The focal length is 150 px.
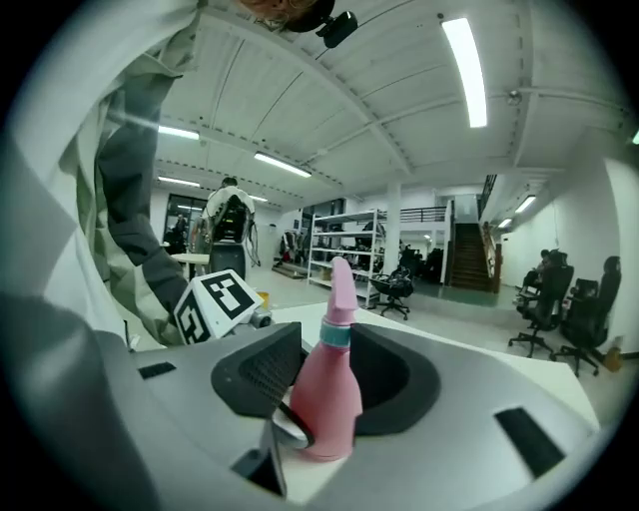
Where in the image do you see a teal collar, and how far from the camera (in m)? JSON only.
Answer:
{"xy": [336, 335], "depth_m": 0.102}

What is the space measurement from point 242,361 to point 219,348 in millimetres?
15

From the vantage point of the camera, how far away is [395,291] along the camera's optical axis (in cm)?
226.9

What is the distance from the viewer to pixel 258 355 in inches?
2.37

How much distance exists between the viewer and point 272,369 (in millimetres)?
69

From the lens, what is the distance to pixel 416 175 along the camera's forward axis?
2658 millimetres

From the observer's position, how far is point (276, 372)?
2.83 inches

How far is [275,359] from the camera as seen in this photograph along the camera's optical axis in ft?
0.236

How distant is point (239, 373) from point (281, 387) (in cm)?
4.5

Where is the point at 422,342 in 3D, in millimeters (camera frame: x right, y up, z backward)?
(53, -49, -64)

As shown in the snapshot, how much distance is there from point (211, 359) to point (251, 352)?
0.060ft

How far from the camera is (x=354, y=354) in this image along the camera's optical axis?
0.310 feet

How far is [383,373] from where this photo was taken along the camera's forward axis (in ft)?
0.213

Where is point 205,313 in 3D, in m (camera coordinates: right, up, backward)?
(-0.110, -0.058, -0.113)
